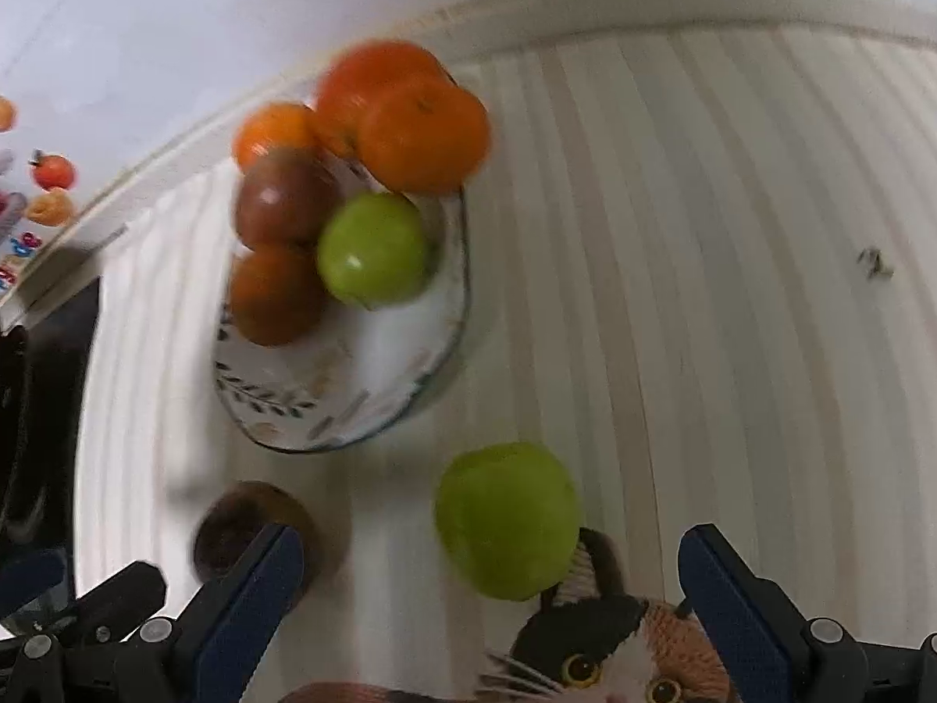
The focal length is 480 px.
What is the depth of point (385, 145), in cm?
19.2
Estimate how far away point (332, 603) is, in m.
0.22
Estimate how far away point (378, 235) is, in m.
0.20
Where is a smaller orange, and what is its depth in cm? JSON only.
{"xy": [424, 135], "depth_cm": 18.8}
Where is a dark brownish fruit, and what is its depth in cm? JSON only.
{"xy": [290, 195], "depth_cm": 22.3}
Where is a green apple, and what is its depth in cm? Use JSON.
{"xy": [507, 502], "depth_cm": 16.6}
